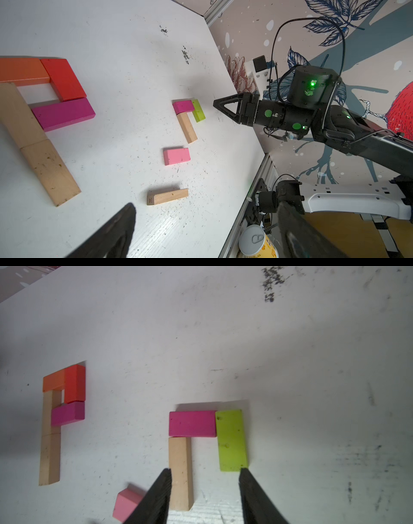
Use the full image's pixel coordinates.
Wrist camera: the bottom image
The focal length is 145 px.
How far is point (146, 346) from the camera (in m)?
0.231
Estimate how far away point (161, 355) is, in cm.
22.0
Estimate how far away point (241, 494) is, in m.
0.090
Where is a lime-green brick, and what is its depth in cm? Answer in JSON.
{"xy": [232, 440], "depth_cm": 15.7}
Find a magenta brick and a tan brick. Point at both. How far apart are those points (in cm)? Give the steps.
Magenta brick: at (191, 423), depth ≈ 17.4 cm
Tan brick: at (181, 474), depth ≈ 16.9 cm
Difference across the image ≈ 5.5 cm
Depth difference = 17.4 − 16.9 = 0.5 cm
Total distance = √(difference across the image² + depth difference²) = √(5.5² + 0.5²) = 5.5 cm
